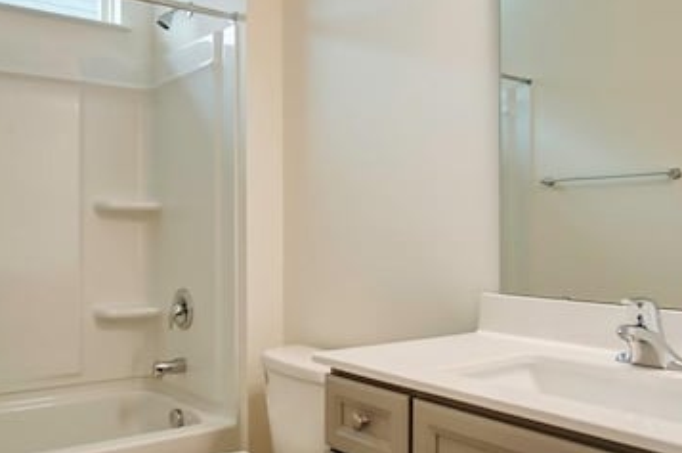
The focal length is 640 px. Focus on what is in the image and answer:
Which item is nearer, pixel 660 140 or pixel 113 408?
pixel 660 140

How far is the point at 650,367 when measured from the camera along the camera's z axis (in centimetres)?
128

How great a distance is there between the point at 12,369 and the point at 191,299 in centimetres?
78

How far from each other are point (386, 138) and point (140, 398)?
1.62 meters

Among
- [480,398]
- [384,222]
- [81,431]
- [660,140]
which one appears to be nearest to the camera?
[480,398]

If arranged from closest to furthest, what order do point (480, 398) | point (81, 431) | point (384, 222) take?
point (480, 398) → point (384, 222) → point (81, 431)

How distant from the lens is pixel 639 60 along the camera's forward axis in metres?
1.45

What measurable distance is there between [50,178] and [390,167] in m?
1.52

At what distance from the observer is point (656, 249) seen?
1.41m

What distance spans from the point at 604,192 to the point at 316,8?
1.21 meters

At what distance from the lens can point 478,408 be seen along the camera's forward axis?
3.54 ft

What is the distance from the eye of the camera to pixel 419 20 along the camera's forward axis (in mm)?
1863

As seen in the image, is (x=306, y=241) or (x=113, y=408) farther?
(x=113, y=408)

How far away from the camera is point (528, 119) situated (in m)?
1.64

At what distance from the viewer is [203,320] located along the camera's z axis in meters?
2.47

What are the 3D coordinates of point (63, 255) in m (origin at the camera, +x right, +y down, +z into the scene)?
(-1.18, 0.12, 2.65)

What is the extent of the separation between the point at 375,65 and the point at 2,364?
1.87 m

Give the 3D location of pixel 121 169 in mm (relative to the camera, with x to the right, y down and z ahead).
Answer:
(-992, -258, 2822)

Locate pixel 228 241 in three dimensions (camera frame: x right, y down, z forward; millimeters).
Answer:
(-422, 57, 2361)

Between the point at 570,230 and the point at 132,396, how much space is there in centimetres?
199

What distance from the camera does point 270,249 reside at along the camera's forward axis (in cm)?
233

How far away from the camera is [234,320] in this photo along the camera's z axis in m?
2.29

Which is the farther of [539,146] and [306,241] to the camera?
[306,241]
